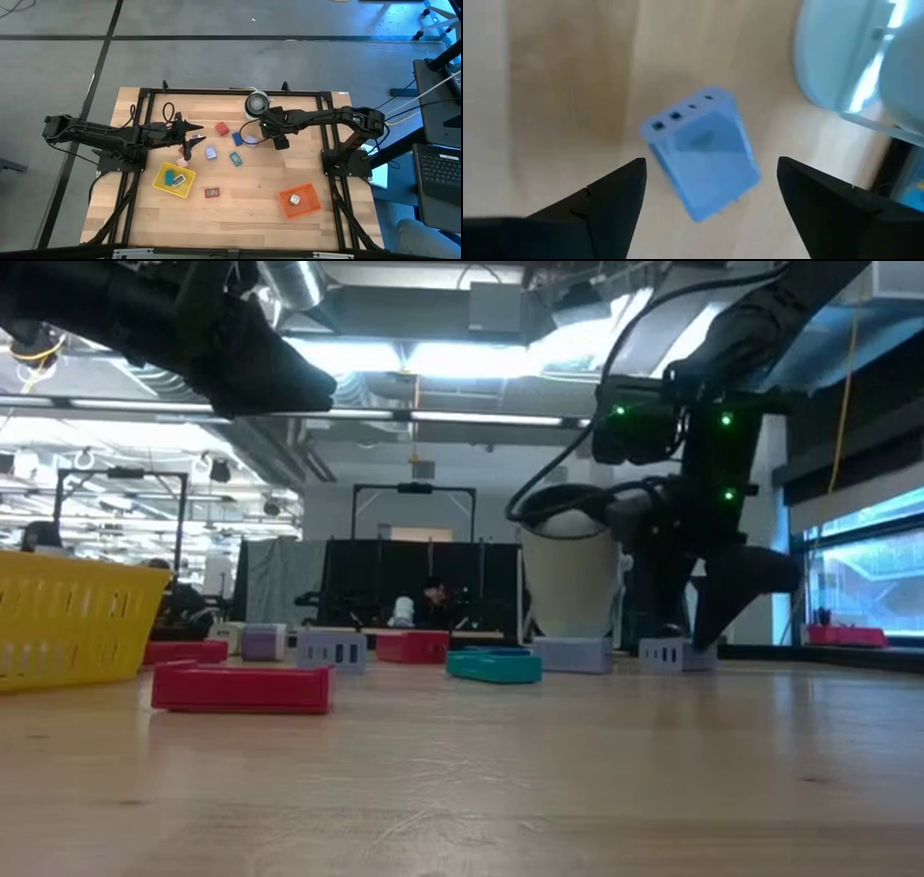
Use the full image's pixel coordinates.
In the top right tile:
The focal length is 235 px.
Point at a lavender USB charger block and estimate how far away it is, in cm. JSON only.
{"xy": [703, 152], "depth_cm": 11.0}
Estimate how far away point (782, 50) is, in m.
0.141
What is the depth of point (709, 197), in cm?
12.0
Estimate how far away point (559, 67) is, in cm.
10.0
